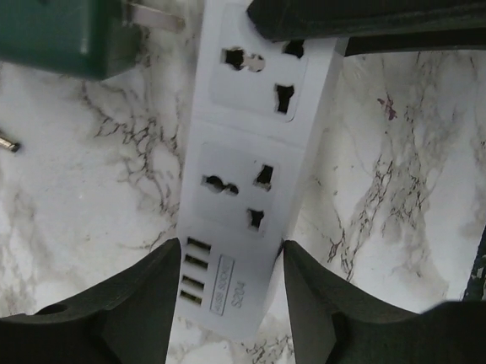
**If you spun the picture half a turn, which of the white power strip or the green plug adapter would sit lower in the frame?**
the green plug adapter

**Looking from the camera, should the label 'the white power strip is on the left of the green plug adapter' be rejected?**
yes

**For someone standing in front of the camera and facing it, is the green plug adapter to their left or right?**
right

